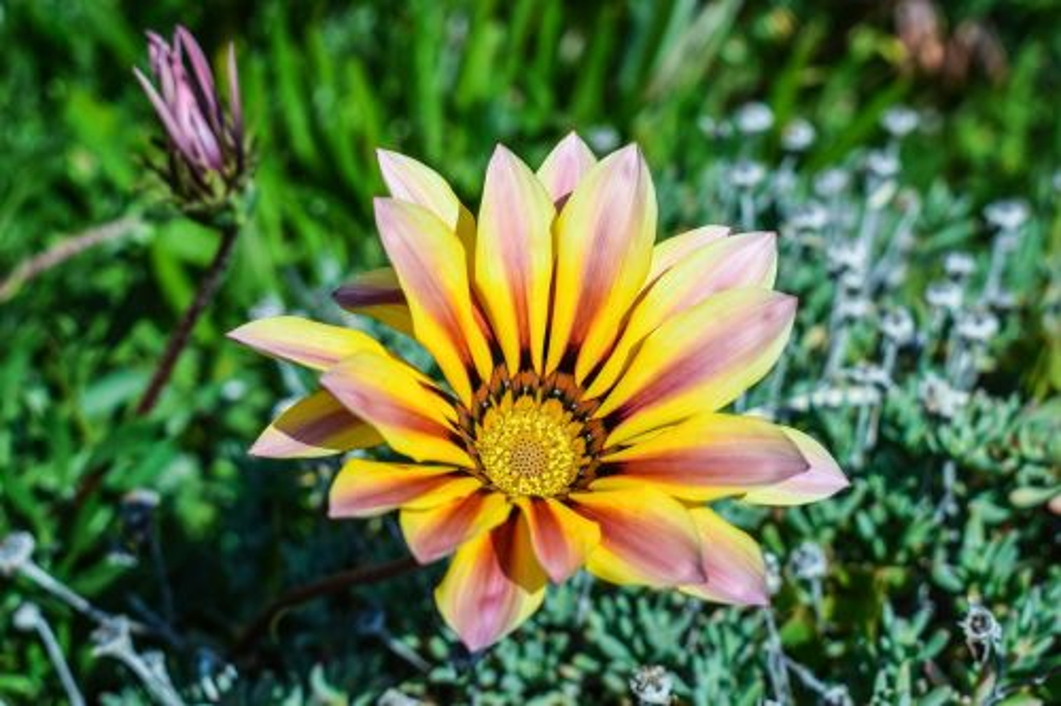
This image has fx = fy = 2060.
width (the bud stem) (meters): 0.002
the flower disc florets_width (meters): 0.018
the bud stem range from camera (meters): 0.314
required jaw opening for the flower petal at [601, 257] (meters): 0.012
